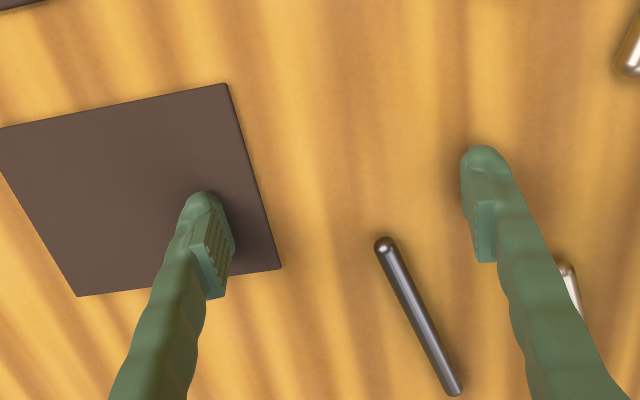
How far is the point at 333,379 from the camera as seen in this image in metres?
0.233

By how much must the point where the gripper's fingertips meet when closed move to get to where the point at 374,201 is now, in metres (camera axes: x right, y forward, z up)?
(0.015, 0.003, 0.001)

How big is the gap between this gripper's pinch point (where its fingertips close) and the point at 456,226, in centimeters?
5.4

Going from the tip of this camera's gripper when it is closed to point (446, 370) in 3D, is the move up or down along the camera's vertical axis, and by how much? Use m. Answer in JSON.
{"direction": "down", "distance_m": 0.087}

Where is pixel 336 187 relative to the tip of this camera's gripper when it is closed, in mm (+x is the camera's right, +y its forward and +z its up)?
(-2, 0, 7)

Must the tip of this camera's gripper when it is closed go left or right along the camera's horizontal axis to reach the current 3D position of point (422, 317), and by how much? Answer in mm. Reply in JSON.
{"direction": "right", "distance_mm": 40}

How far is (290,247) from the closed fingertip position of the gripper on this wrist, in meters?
0.035

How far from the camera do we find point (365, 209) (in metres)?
0.181

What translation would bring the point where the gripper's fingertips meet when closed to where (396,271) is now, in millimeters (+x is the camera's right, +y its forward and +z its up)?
(26, 6, -30)

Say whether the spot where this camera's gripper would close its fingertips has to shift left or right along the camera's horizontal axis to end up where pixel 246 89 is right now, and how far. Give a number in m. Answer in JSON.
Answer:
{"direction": "left", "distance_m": 0.038}

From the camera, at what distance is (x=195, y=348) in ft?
0.408

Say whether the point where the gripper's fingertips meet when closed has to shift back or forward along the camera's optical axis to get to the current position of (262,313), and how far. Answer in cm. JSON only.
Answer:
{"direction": "forward", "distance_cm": 3.6}

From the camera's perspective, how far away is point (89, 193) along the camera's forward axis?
0.180 meters

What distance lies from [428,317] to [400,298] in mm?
19

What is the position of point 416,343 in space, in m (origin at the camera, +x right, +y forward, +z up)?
(0.052, 0.218, -0.077)

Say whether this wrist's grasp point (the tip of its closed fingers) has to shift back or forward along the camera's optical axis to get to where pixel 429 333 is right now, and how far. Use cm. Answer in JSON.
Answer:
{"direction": "forward", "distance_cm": 2.3}

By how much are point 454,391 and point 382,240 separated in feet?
0.335

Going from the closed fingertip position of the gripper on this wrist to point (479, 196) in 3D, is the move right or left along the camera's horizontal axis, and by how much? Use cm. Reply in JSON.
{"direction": "right", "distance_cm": 4.4}

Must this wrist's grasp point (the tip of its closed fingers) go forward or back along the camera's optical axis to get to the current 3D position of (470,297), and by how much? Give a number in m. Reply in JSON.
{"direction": "forward", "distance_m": 0.025}
